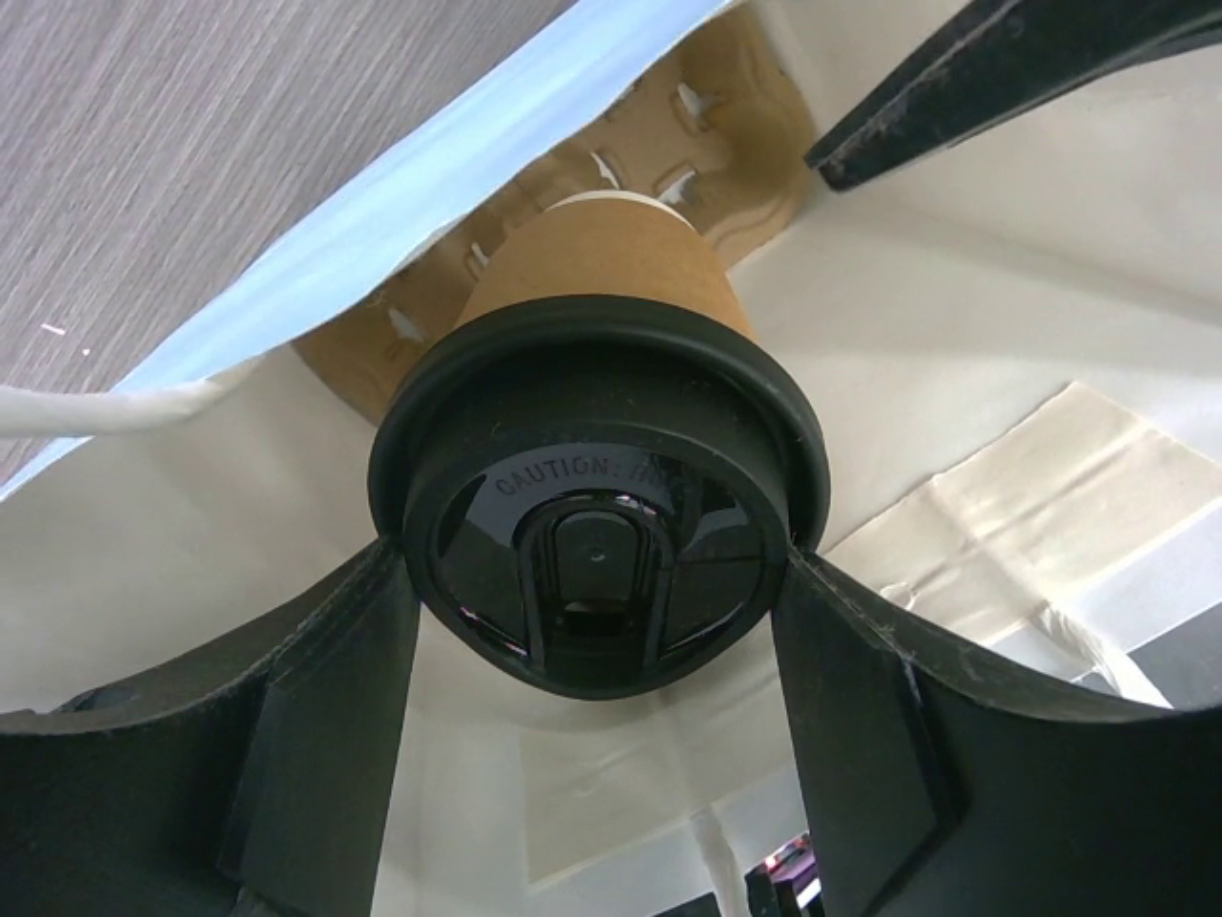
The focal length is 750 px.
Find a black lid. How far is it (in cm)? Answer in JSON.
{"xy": [583, 486], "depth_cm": 12.9}
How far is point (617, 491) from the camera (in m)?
0.130
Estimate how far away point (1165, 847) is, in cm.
4.7
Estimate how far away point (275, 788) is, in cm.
7.7
